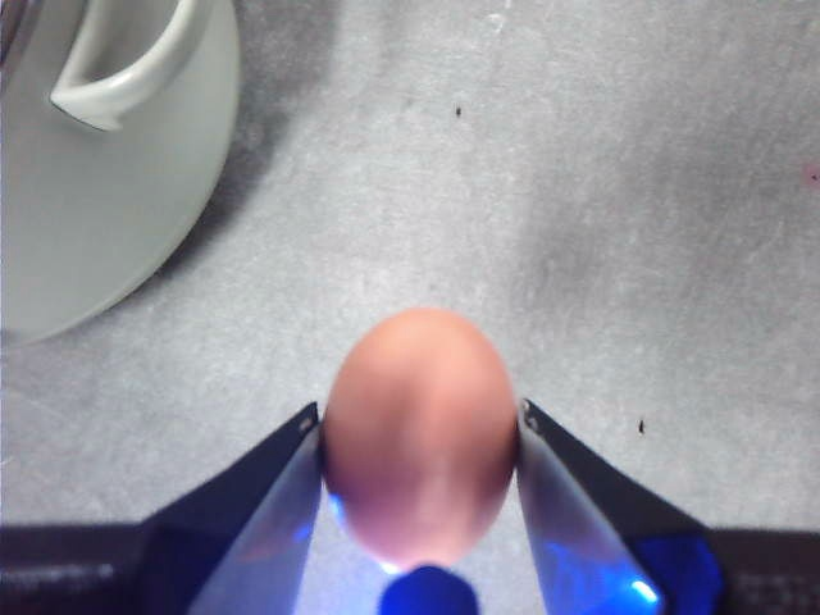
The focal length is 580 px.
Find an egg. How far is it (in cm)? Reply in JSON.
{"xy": [419, 432], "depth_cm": 10.6}
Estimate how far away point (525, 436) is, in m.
0.12
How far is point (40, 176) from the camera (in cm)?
18.0
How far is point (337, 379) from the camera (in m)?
0.12
